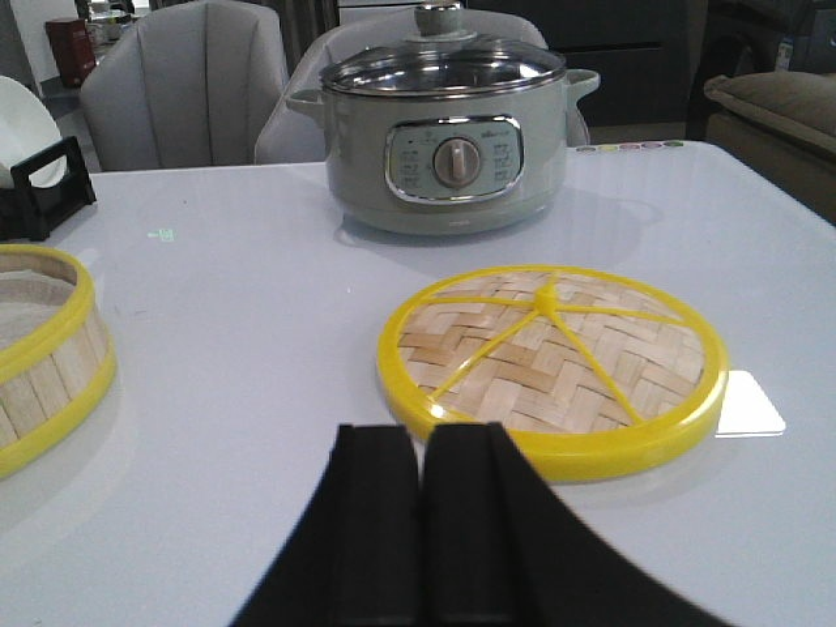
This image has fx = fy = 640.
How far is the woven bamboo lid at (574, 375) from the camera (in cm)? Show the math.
Actual span ≈ 21.0 cm
Edge pixels: (383, 332), (719, 409)
Apparent span = √((719 − 383)² + (409 − 332)²) = 345 px
Depth = focal length × actual span / apparent span = 640 × 21.0 / 345 = 39.0 cm
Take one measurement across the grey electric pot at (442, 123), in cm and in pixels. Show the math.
Actual span ≈ 20.7 cm
Edge pixels: (382, 227), (476, 35)
Apparent span = √((476 − 382)² + (227 − 35)²) = 214 px
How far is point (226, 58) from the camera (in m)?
1.420
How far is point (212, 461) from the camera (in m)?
0.369
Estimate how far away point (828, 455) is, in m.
0.347
